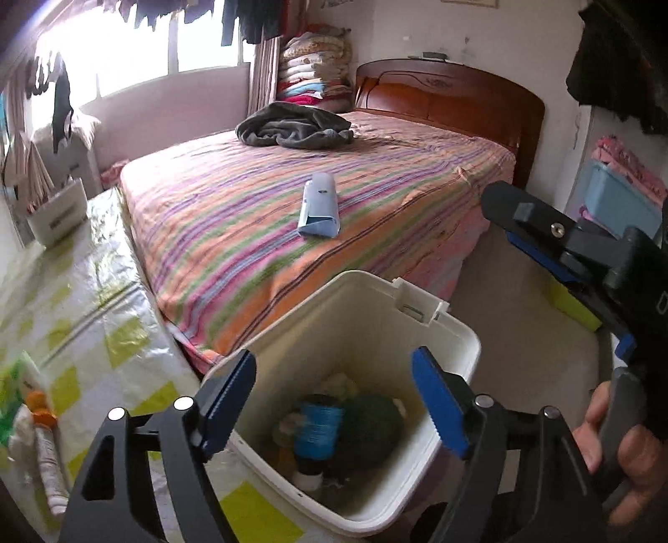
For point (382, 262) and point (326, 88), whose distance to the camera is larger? Point (326, 88).
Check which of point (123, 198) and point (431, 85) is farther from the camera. Point (431, 85).
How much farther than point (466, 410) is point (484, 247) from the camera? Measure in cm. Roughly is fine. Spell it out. One hundred twenty-five centimetres.
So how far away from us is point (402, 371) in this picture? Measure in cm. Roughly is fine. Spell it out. Thirty centimetres.
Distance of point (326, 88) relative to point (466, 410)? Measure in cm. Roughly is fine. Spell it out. Two hundred fifty-six centimetres.
